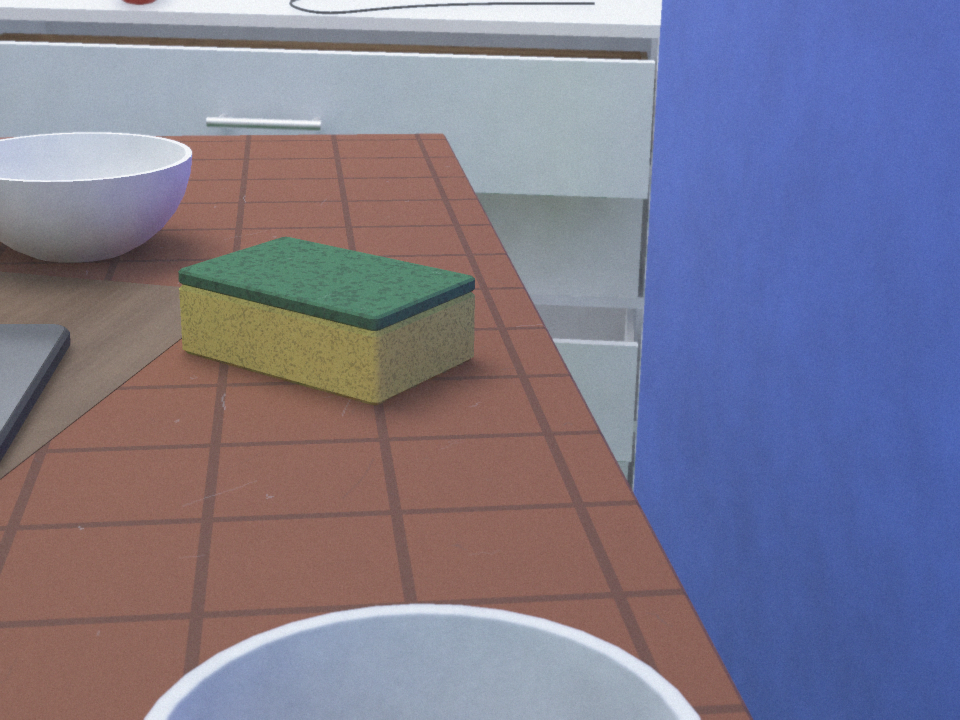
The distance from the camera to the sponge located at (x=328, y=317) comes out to 0.551m.
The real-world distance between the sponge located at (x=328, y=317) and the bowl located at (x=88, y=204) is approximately 0.194m.
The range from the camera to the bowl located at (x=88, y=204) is 0.687m.
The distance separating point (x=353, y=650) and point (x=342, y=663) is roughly 0.003m.
